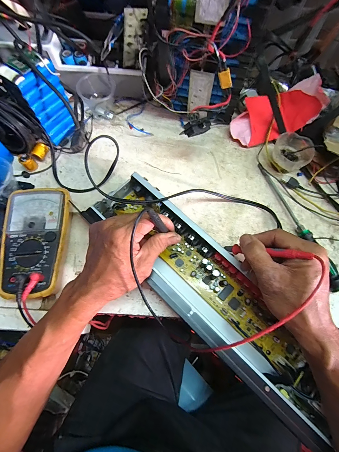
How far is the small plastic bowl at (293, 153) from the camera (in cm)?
41.7
